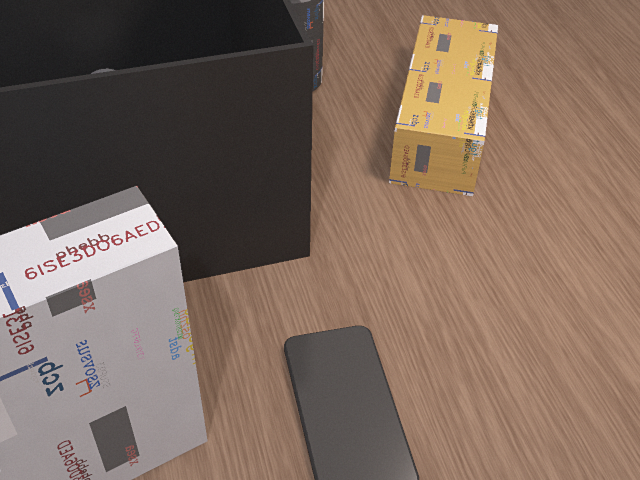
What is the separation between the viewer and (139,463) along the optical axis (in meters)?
0.578

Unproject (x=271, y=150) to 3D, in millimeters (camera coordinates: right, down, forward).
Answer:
(-38, -69, 638)

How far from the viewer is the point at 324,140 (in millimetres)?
853

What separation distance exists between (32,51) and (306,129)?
369 mm

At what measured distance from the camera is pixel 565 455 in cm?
60.7

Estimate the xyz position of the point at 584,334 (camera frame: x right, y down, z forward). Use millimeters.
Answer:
(220, 79, 685)

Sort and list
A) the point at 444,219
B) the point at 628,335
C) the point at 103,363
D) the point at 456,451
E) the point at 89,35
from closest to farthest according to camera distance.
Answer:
the point at 103,363, the point at 456,451, the point at 628,335, the point at 444,219, the point at 89,35

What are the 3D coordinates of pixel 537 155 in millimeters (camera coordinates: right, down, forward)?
(222, -86, 843)

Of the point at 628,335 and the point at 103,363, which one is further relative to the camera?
the point at 628,335

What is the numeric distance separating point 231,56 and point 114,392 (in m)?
0.238

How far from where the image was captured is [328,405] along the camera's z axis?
24.54 inches

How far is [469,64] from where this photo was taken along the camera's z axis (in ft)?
2.723

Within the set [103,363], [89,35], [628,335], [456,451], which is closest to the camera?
[103,363]

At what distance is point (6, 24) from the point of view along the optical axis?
815mm

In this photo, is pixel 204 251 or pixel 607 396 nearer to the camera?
pixel 607 396

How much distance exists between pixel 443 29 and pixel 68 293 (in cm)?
57.0

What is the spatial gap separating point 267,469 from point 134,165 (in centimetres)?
24.3

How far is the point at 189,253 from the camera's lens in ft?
2.272

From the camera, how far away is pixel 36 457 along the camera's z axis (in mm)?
511

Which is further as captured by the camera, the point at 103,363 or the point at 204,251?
the point at 204,251

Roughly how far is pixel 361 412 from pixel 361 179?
10.64 inches

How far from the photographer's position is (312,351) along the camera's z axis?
65.8 cm

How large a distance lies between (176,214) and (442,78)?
0.314 m
